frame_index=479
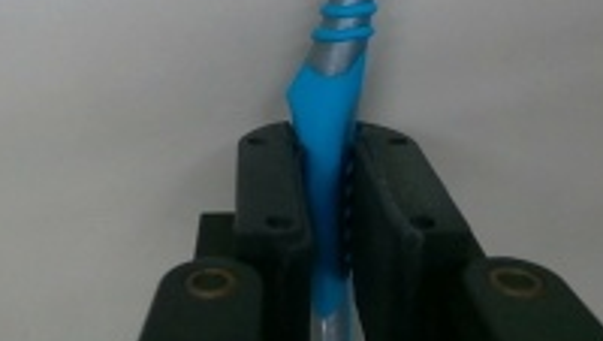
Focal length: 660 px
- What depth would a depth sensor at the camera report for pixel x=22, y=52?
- approx. 11.5 cm
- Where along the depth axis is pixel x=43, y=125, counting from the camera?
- approx. 11.8 cm
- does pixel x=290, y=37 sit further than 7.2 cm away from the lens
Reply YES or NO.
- YES
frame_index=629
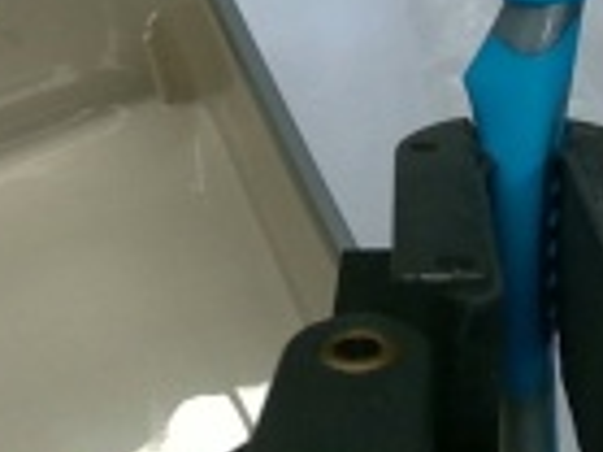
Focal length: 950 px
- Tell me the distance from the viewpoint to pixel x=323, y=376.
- approx. 7.0 cm
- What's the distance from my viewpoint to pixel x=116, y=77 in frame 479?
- approx. 11.5 cm
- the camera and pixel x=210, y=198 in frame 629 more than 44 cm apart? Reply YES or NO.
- NO
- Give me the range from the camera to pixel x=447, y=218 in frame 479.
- approx. 7.6 cm
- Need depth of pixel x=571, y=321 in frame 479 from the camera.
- approx. 6.5 cm
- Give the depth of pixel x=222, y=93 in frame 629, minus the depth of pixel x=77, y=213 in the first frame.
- 15.5 cm
